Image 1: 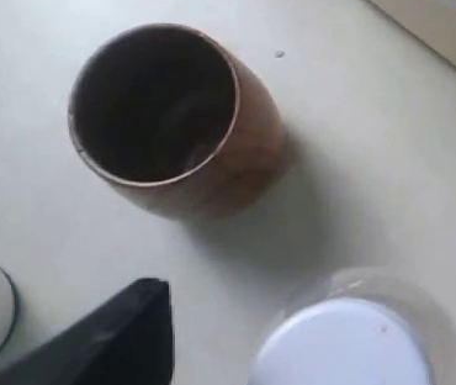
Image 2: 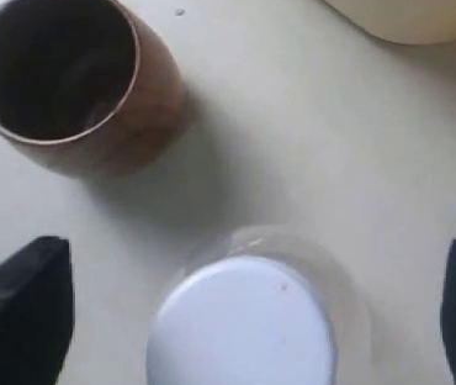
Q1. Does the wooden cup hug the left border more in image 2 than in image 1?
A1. yes

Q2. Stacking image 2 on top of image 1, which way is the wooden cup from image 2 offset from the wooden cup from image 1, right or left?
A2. left

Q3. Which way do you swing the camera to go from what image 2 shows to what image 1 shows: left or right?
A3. left

